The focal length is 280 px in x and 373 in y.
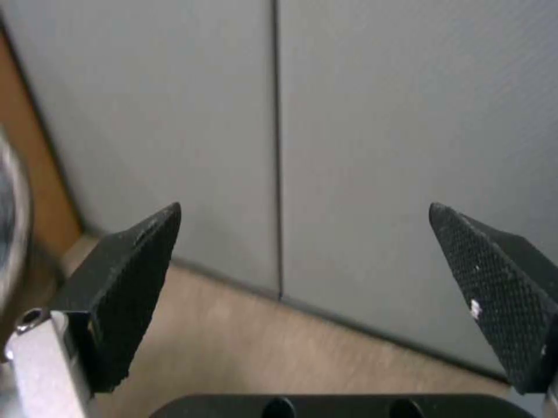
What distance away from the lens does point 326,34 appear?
12.51 inches

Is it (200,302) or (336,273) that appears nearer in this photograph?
(336,273)

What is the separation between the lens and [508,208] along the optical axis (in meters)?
0.328

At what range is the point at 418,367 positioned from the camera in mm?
504

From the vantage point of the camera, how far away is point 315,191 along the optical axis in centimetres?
42.9

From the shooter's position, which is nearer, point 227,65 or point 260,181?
point 227,65

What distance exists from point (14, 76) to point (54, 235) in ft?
0.903

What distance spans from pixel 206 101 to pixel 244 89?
0.235 feet

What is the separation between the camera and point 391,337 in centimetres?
52.3

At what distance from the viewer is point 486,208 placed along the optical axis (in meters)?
0.338

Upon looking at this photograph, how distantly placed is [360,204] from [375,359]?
9.71 inches

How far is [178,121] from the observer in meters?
0.467

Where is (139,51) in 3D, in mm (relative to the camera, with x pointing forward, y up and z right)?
(431, 181, -216)

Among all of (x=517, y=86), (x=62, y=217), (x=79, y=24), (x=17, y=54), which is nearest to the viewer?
(x=517, y=86)

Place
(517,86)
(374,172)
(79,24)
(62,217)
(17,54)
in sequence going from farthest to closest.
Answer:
(62,217) > (17,54) > (79,24) > (374,172) > (517,86)

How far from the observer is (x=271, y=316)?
58.4 centimetres

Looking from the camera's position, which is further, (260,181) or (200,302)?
(200,302)

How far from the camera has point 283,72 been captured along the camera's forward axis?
1.176ft

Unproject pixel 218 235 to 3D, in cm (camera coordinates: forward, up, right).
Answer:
(57.5, -4.1, -12.6)

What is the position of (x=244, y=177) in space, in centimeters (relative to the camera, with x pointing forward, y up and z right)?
(47.0, 3.9, -5.8)

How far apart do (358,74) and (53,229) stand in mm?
747

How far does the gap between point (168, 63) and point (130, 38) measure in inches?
2.70

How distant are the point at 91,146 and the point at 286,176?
44.0cm
